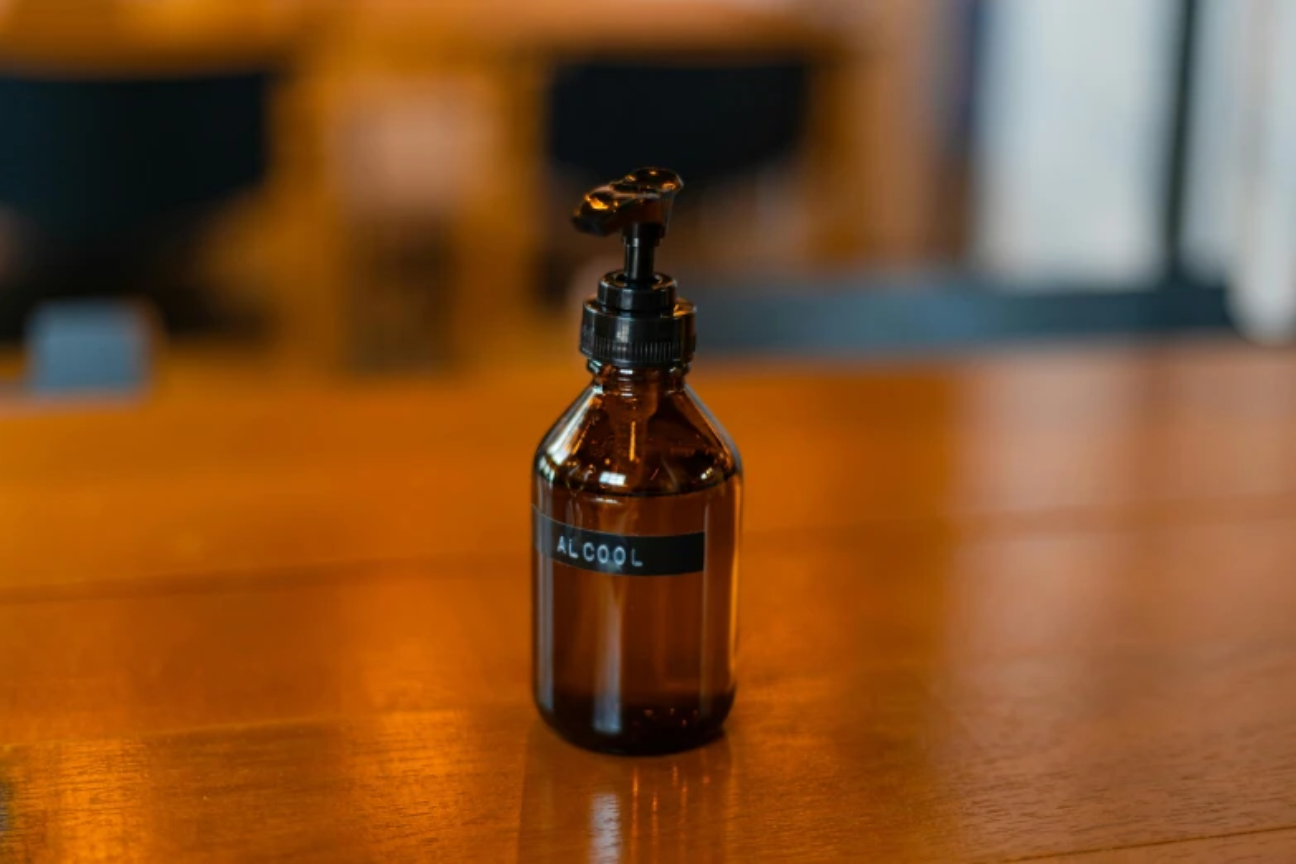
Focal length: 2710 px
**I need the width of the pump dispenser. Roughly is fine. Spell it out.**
six centimetres

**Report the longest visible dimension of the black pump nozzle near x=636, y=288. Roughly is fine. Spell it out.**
five centimetres

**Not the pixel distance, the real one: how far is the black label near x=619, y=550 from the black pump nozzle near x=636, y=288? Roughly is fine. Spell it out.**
seven centimetres

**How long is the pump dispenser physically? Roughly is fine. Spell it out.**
sixteen centimetres

